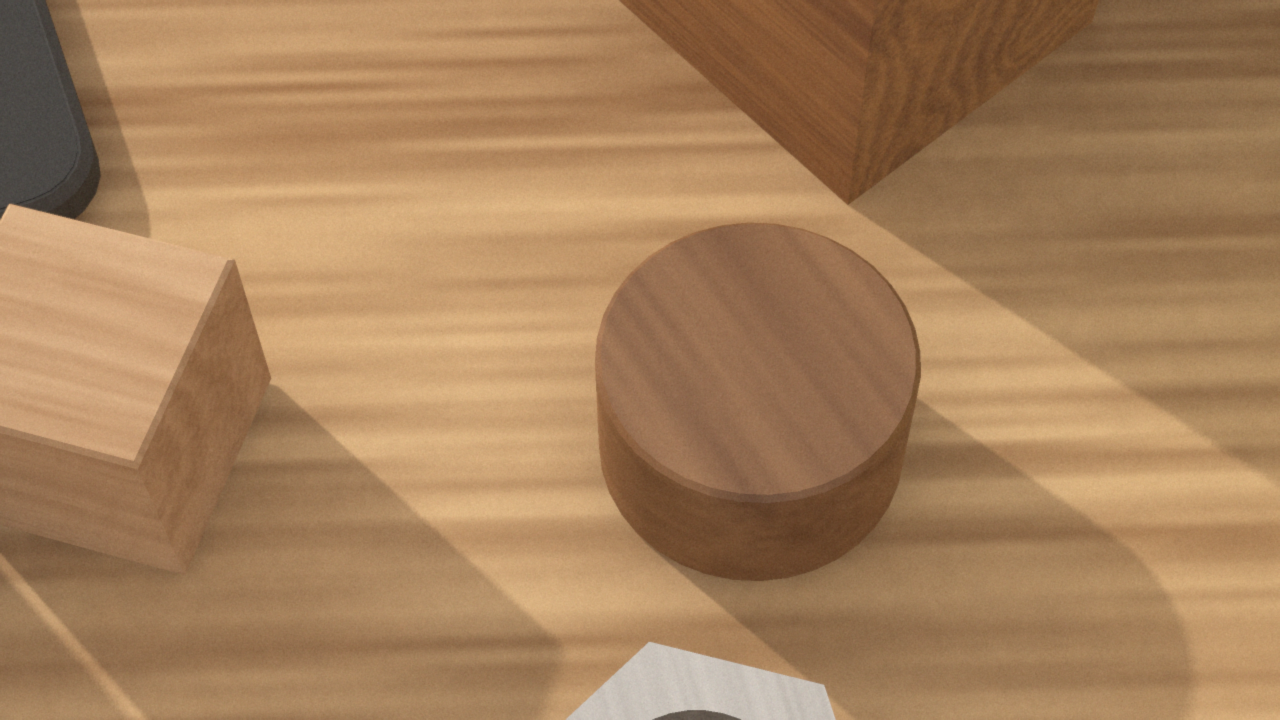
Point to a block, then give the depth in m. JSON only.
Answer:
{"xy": [119, 386], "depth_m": 0.271}

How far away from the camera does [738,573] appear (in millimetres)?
289

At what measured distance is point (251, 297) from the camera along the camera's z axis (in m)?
0.32

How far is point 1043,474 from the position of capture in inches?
11.82

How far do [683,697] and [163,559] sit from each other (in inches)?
3.01

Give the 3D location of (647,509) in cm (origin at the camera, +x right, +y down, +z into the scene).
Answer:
(0.1, 2.0, 28.5)

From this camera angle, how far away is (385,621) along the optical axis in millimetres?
289

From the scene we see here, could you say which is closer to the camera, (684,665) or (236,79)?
(684,665)

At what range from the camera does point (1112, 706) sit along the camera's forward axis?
0.28m

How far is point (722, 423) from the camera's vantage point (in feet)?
0.91

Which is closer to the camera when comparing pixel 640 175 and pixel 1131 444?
pixel 1131 444

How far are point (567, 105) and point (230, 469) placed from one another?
7.9 centimetres

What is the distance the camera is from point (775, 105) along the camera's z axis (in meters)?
0.32

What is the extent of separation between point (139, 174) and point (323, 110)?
30 millimetres

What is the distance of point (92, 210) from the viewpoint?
32.4 cm

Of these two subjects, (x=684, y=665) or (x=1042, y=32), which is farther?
(x=1042, y=32)

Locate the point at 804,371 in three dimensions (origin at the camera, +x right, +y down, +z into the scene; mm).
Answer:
(22, 2, 280)
